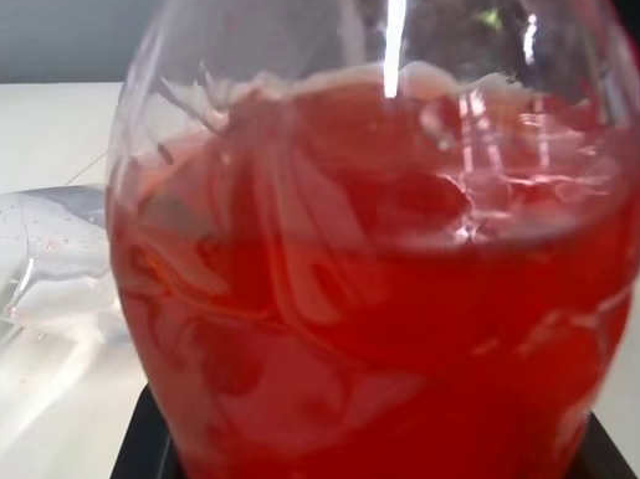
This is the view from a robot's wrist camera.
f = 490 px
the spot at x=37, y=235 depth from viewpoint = 8 inches
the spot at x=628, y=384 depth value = 8 inches
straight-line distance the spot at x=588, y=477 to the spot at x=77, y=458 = 7 inches
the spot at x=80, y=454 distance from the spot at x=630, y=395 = 8 inches
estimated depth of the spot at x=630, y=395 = 8 inches
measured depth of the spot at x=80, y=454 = 7 inches
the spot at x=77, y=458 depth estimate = 7 inches
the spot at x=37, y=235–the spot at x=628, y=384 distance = 10 inches
